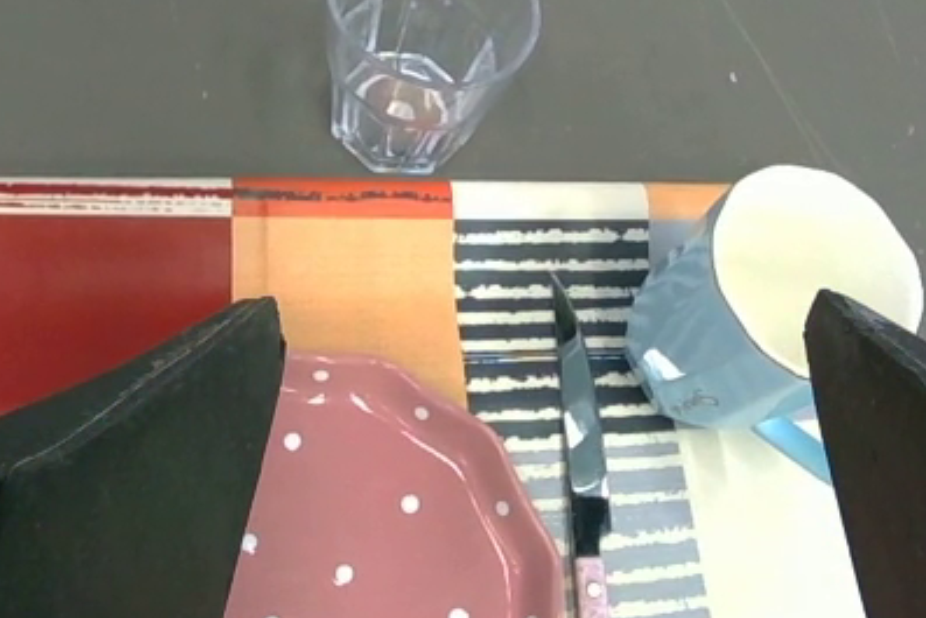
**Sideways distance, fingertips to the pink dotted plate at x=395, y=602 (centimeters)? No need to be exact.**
I'd say 5 centimeters to the left.

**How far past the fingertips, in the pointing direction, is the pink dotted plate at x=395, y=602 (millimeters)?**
It's 18 millimeters.

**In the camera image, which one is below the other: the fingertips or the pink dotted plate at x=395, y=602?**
In the camera image, the pink dotted plate at x=395, y=602 is below the fingertips.

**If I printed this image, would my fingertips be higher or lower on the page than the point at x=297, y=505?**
In the image, the fingertips appear higher than the point at x=297, y=505.

